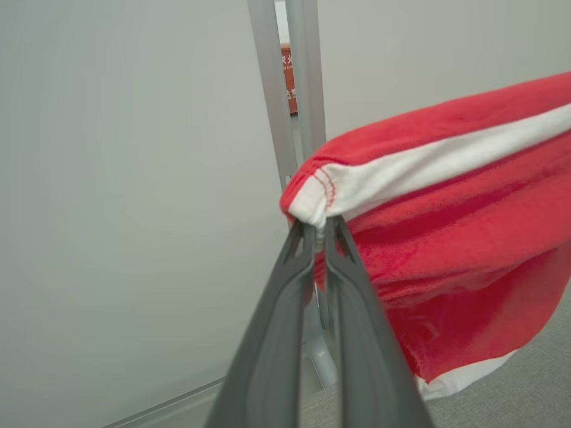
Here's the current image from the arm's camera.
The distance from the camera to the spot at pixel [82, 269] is 439mm.
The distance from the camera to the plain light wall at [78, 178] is 374mm.
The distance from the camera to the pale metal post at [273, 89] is 376mm.
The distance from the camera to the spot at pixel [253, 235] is 483mm.
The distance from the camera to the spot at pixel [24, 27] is 286mm.
